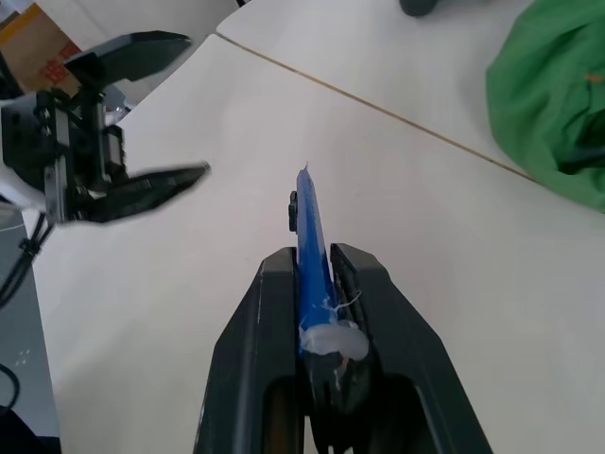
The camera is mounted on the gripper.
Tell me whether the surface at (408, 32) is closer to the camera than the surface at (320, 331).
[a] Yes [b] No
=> [b]
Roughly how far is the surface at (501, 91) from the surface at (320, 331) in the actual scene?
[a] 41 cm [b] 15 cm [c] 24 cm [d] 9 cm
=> [c]
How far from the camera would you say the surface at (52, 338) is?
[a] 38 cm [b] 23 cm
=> [a]
